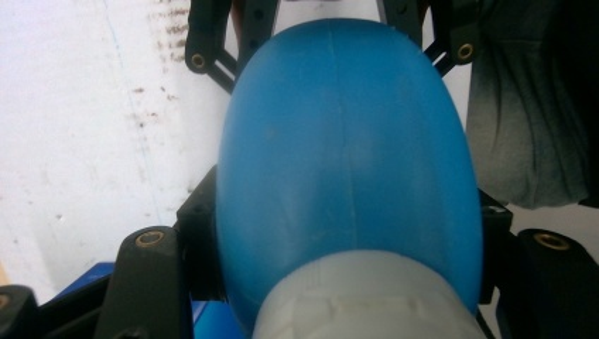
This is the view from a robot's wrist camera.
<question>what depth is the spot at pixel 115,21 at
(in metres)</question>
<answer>Somewhere near 0.259 m.</answer>
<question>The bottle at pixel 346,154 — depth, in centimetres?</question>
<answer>6.5 cm or so.</answer>
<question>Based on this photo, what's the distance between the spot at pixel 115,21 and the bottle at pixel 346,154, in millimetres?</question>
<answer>The distance is about 284 mm.</answer>
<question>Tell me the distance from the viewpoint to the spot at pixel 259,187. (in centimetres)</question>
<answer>I'd say 6.8 cm.</answer>
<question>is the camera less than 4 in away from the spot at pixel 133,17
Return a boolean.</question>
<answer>false</answer>
